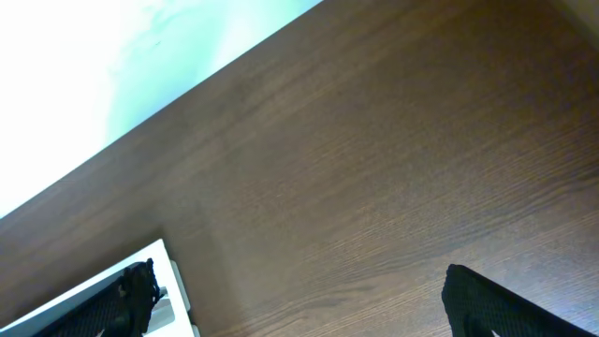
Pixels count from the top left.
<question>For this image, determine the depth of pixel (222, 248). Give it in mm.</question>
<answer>About 465 millimeters</answer>
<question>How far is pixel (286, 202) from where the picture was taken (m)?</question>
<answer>About 0.45 meters</answer>
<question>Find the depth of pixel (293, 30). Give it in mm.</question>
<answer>About 506 millimeters</answer>
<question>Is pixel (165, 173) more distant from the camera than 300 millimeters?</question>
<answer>Yep</answer>
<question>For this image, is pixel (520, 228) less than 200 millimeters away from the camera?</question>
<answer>Nope</answer>
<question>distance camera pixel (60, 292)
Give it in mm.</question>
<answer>About 544 millimeters</answer>
